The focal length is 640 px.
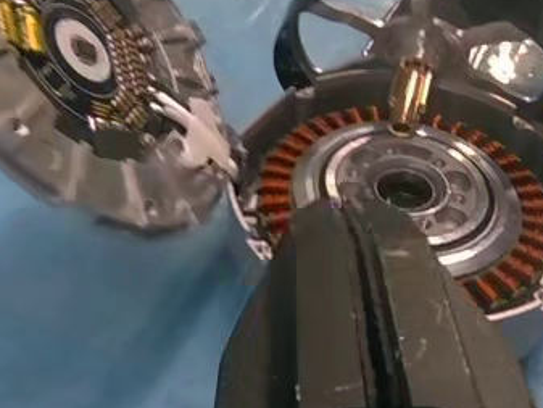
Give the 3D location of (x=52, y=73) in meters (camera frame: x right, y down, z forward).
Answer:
(-0.044, -0.026, 0.124)

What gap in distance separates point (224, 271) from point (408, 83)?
0.07 meters

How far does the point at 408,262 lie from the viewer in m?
0.08

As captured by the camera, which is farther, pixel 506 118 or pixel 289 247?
pixel 506 118

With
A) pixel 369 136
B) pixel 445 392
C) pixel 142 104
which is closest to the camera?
pixel 445 392

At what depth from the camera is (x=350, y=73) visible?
7.22 inches

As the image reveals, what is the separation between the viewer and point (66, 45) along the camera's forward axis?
0.13m

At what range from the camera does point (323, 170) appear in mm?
167

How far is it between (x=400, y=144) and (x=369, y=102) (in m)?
0.02

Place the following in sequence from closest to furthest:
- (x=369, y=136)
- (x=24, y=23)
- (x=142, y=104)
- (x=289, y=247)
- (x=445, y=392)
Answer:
1. (x=445, y=392)
2. (x=289, y=247)
3. (x=24, y=23)
4. (x=142, y=104)
5. (x=369, y=136)

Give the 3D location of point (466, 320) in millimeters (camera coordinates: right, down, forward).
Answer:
(22, 13, 71)

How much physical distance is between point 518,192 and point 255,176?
0.222 ft

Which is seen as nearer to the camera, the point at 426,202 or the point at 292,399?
the point at 292,399

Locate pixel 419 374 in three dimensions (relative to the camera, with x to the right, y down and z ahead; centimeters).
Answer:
(1.5, 1.7, 6.3)

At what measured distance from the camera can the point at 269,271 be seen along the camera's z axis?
82 millimetres

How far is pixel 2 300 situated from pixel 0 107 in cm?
8.8

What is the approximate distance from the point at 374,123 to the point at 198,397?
8.7cm

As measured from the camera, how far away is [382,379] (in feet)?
0.21

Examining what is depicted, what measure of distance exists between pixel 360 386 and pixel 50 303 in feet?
0.43

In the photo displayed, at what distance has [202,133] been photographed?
0.15m

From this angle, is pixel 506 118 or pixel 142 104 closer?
pixel 142 104

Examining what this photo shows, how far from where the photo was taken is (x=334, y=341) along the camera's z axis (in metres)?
0.07

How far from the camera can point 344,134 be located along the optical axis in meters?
0.17
